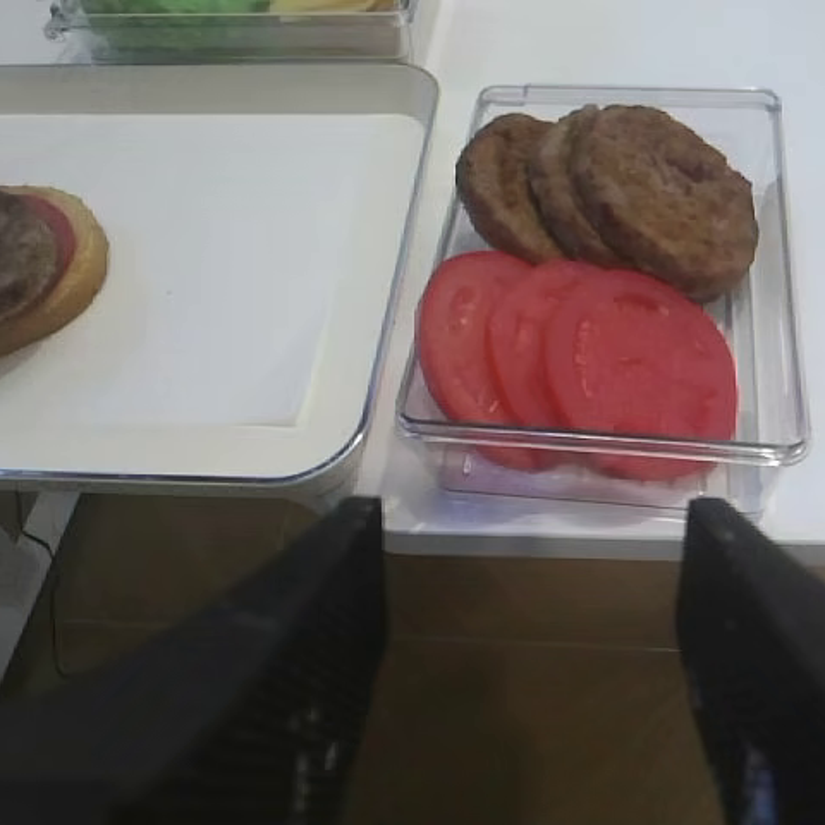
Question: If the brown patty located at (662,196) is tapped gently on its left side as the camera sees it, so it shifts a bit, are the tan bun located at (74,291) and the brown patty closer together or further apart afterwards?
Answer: Further apart

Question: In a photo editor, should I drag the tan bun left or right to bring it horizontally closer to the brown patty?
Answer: Right

